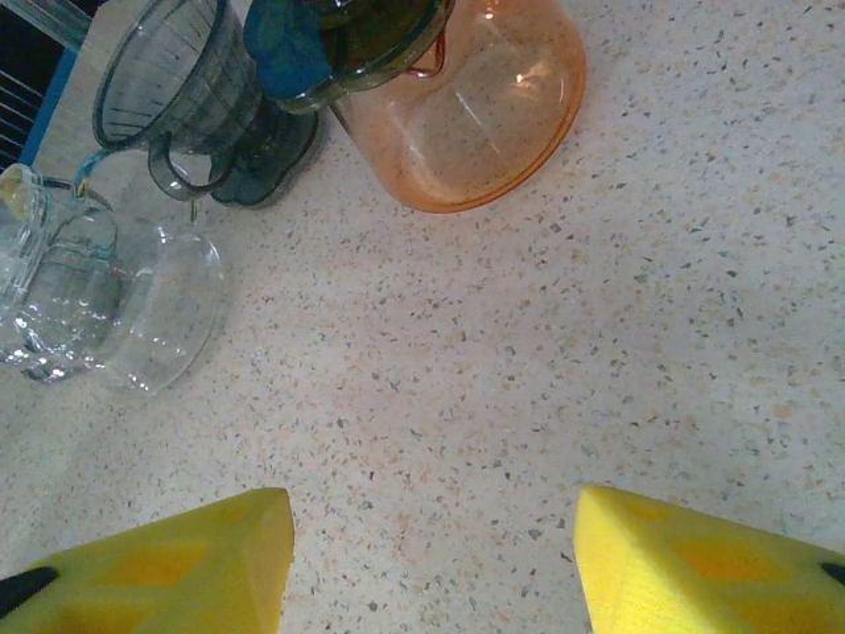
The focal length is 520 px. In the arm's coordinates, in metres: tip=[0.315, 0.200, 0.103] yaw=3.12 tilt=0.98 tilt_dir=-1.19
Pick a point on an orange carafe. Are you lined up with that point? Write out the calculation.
Orange carafe: at (462, 120)
Where the gripper would land if it went straight down: (577, 527)
Error right in the picture ~ -0.030 m
Error up in the picture ~ 0.181 m
Picture right, in the arm's axes = (cos(yaw), sin(yaw)) = (cos(3.12), sin(3.12)) = (-1.000, 0.022)
Picture up, in the arm's axes = (-sin(yaw), cos(yaw)) = (-0.022, -1.000)
Move = error right * picture right + error up * picture up = -0.030 * (-1.000, 0.022) + 0.181 * (-0.022, -1.000) = (0.026, -0.182) m
New position = tip + move = (0.315, 0.200) + (0.026, -0.182) = (0.341, 0.018) m
Distance to move = sqrt(0.026**2 + (-0.182)**2) = 0.184 m
Lined up (within 0.02 m)? 0.184 >= 0.02, so no
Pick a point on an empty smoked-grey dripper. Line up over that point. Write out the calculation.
Empty smoked-grey dripper: at (198, 93)
Where the gripper would land if it went straight down: (577, 527)
Error right in the picture ~ -0.130 m
Error up in the picture ~ 0.188 m
Picture right, in the arm's axes = (cos(yaw), sin(yaw)) = (cos(3.12), sin(3.12)) = (-1.000, 0.022)
Picture up, in the arm's axes = (-sin(yaw), cos(yaw)) = (-0.022, -1.000)
Move = error right * picture right + error up * picture up = -0.130 * (-1.000, 0.022) + 0.188 * (-0.022, -1.000) = (0.126, -0.191) m
New position = tip + move = (0.315, 0.200) + (0.126, -0.191) = (0.441, 0.009) m
Distance to move = sqrt(0.126**2 + (-0.191)**2) = 0.229 m
Lined up before the move (within 0.02 m)? 0.229 >= 0.02, so no
